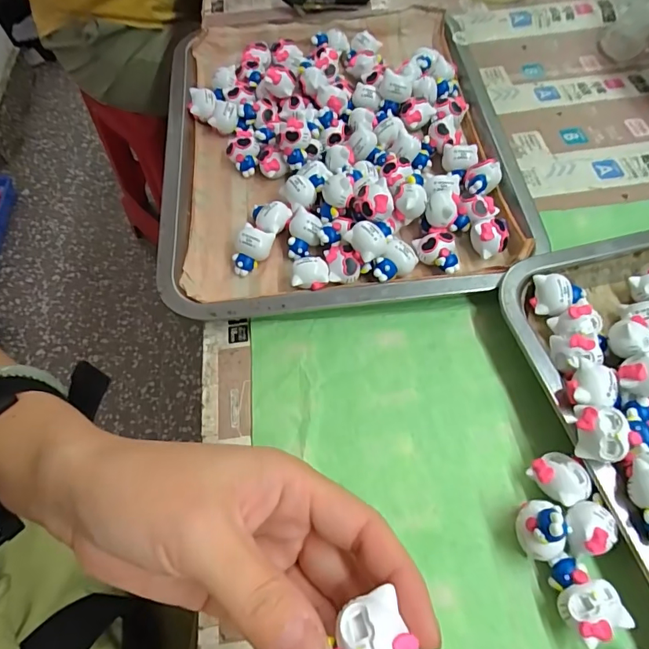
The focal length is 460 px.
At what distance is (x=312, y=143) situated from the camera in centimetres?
34.7

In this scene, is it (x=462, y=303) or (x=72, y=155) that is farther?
(x=72, y=155)

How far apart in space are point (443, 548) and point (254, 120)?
1.099 feet

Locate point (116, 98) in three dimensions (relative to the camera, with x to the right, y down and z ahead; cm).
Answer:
(-37.5, -40.7, 80.5)

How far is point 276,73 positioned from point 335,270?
0.181 meters

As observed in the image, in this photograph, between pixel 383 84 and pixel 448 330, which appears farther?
pixel 383 84

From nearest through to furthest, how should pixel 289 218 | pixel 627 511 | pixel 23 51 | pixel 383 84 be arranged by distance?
1. pixel 627 511
2. pixel 289 218
3. pixel 383 84
4. pixel 23 51

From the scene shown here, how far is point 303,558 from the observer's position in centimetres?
16.7

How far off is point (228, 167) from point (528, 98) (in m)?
0.281

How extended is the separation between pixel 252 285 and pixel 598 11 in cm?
43.9

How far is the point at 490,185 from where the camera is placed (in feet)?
1.062

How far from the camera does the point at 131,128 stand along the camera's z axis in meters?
0.932

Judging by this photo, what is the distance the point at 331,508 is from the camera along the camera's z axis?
16.0 cm

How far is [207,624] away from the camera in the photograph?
22.0cm

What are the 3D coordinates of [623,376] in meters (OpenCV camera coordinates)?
(0.151, 0.026, 0.234)

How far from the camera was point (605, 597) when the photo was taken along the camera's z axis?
0.671 ft

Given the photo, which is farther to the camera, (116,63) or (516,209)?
(116,63)

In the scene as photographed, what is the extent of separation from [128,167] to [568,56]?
1.182 m

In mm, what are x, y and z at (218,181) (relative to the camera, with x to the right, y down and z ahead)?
(-85, -114, 360)

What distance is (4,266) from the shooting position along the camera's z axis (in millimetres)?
1368

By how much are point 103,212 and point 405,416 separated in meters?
1.477

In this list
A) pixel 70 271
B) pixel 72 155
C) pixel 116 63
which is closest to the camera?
pixel 116 63

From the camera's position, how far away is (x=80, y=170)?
157.9 centimetres
